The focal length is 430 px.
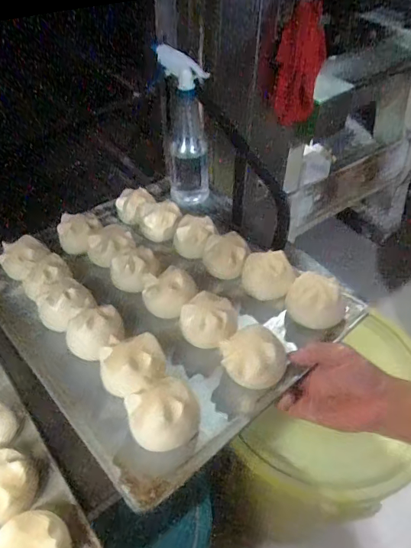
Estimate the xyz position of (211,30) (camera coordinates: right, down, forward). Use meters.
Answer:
(0.008, -0.316, 0.556)

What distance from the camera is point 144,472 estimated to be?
1.251ft

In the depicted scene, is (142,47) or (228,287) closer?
(228,287)

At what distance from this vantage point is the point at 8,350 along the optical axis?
0.53 m

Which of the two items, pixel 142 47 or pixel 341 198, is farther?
pixel 341 198

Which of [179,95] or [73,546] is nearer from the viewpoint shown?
[73,546]

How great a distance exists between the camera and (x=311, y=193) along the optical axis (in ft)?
4.29

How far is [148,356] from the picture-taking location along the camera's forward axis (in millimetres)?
437

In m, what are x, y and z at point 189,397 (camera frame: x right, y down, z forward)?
(-0.015, 0.113, 0.395)

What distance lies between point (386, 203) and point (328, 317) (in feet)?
4.25

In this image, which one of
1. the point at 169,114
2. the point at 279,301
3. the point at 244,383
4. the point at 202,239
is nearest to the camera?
the point at 244,383

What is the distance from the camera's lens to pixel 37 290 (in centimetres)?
54.5

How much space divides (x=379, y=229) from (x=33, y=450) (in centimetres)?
159.8

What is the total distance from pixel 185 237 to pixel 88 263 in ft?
0.51

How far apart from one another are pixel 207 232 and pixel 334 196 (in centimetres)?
89.7

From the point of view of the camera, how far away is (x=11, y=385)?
0.51m

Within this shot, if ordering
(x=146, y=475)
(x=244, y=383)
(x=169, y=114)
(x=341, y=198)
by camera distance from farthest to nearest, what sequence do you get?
(x=341, y=198), (x=169, y=114), (x=244, y=383), (x=146, y=475)

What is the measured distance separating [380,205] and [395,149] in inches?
9.53

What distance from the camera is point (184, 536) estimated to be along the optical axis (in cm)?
68.2

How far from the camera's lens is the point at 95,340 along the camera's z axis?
47.7 centimetres

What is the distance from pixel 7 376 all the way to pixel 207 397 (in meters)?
0.25

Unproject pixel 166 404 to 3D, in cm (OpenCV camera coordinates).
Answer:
(-3.5, 11.7, 38.4)

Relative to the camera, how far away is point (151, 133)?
78.0 centimetres
